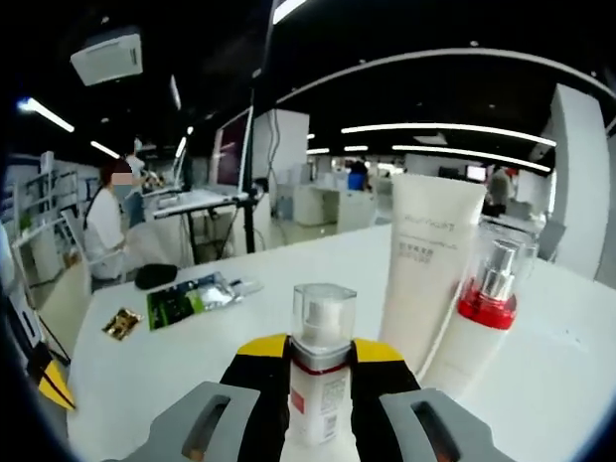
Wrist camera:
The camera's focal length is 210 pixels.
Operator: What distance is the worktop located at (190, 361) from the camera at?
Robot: approximately 173 millimetres
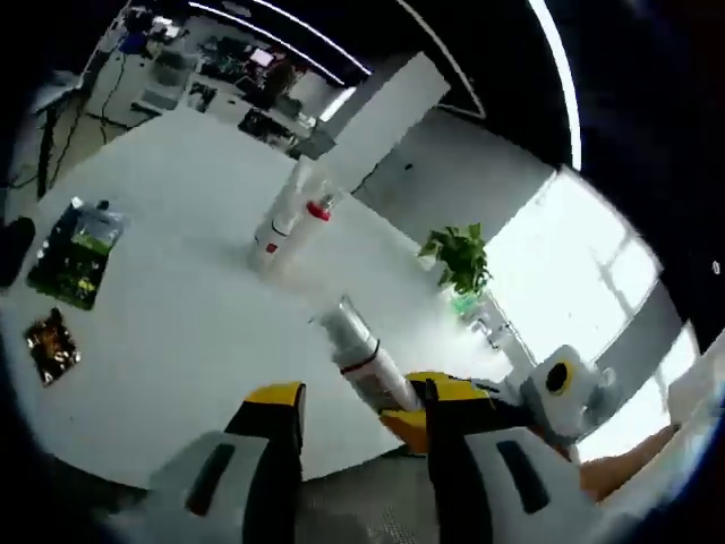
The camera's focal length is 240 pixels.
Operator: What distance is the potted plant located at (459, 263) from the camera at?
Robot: approximately 1054 millimetres
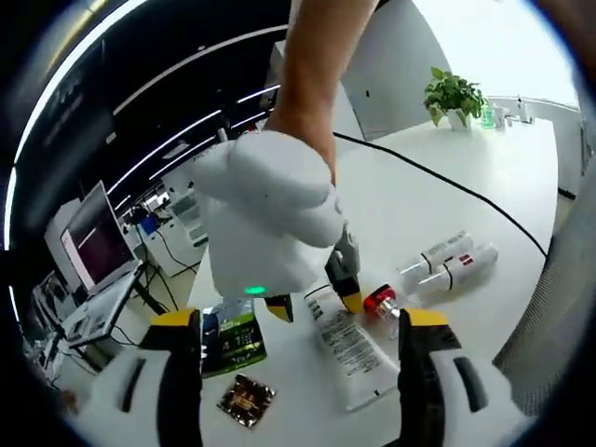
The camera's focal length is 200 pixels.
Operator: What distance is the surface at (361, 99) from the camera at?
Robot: approximately 2928 millimetres
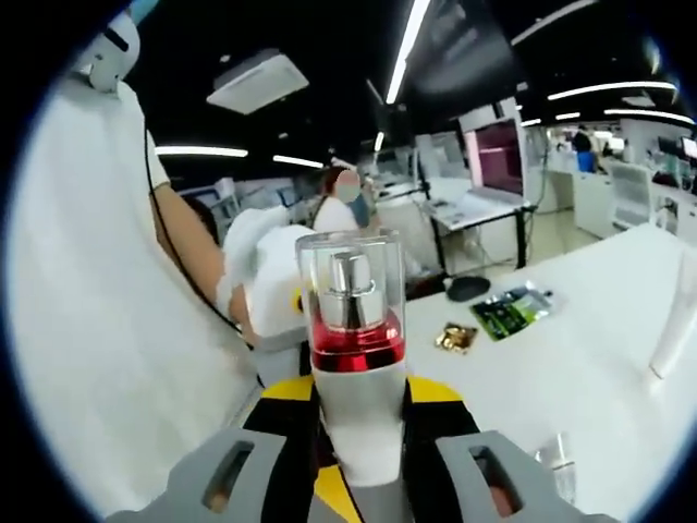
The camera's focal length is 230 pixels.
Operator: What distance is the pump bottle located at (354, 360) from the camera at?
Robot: approximately 73 millimetres
